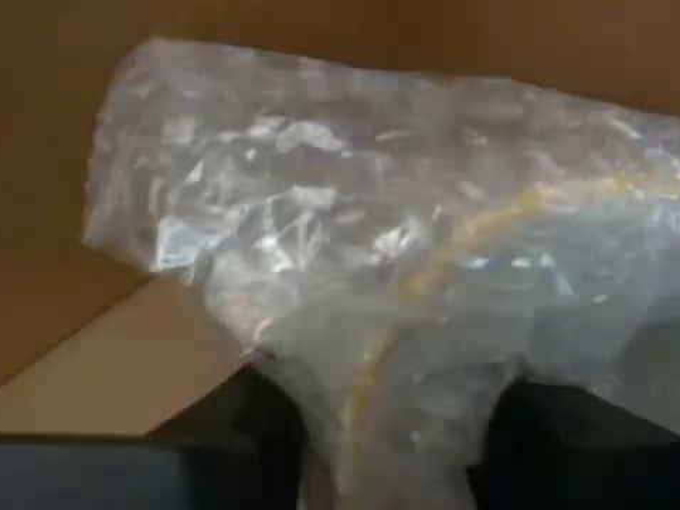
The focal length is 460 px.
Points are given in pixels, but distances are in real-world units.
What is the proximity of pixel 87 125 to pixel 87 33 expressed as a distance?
0.027 m

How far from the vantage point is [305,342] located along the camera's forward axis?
0.244 ft

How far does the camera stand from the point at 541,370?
0.245 ft

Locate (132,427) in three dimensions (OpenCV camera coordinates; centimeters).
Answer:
(-8.7, 7.2, 19.0)

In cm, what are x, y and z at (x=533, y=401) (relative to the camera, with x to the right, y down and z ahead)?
(2.8, 2.1, 6.7)

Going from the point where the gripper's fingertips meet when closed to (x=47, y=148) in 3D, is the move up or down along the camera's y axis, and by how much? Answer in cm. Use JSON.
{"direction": "up", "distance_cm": 4.9}

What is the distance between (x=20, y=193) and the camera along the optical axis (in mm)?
134

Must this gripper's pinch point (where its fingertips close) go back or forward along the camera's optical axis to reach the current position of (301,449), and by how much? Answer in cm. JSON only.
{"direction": "back", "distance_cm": 2.7}

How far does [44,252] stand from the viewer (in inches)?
6.22

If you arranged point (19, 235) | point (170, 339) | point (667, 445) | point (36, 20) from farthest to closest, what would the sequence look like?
point (170, 339)
point (19, 235)
point (36, 20)
point (667, 445)

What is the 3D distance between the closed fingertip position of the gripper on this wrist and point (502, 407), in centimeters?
4.0

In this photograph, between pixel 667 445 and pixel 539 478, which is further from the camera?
pixel 539 478

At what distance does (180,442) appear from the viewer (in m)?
0.034

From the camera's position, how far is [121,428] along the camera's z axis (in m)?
0.190

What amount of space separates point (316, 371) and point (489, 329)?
2.9 cm

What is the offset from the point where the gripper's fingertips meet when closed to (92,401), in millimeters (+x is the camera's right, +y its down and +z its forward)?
(-113, 43, 82)

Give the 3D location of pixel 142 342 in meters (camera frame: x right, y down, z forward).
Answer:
(-0.085, 0.038, 0.196)

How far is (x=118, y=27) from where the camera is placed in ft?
0.379

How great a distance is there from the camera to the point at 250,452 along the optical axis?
5.2cm

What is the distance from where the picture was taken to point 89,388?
192mm

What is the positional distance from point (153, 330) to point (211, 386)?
36mm

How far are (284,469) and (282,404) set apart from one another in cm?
1.1

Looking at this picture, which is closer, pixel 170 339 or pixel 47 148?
pixel 47 148

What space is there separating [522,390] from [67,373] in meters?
0.194

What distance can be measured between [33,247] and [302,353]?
0.128 metres

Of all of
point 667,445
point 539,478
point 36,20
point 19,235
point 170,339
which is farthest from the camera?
point 170,339
